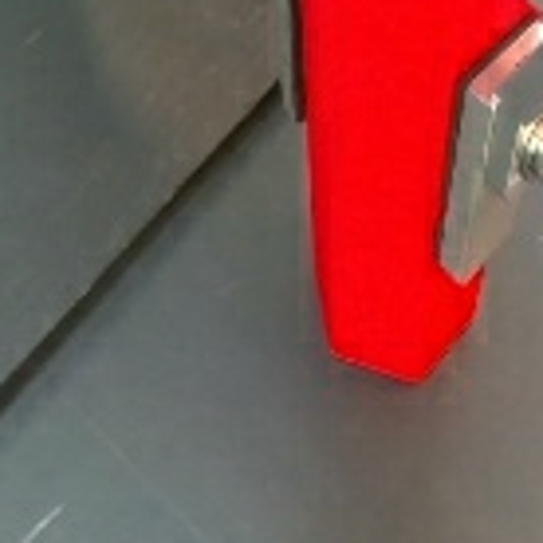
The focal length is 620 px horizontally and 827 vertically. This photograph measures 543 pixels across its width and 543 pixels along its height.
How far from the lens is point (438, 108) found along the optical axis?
12.0 cm

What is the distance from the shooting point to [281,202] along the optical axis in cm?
20.7

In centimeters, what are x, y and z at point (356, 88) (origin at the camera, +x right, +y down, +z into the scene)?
(1.7, -2.8, 12.6)

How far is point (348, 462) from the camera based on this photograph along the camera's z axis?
0.539ft

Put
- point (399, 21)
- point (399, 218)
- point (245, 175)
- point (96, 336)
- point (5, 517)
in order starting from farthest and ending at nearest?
point (245, 175) > point (96, 336) > point (5, 517) > point (399, 218) > point (399, 21)

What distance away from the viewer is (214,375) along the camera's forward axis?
0.18 meters

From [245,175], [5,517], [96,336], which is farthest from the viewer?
[245,175]

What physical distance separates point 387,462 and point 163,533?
0.06 metres

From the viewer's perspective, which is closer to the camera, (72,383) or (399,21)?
(399,21)

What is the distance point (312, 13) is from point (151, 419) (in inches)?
3.77

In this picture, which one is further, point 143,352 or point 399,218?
point 143,352

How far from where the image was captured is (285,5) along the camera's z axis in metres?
0.14

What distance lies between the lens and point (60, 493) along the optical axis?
16.8cm

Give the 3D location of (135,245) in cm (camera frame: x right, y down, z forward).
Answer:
(-4.3, -0.6, 20.4)

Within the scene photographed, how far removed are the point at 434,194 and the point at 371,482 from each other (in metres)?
0.06

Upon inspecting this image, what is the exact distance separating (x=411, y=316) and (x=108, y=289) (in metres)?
0.09

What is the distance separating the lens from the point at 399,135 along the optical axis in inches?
5.03

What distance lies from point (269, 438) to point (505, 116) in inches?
3.65

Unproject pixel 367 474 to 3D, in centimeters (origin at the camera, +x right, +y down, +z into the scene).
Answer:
(2.6, 4.1, 16.2)

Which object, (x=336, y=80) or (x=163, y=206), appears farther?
(x=163, y=206)

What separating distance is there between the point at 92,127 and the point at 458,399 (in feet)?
0.40

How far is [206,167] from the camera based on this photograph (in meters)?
0.22

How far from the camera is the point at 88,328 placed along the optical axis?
19.1 centimetres
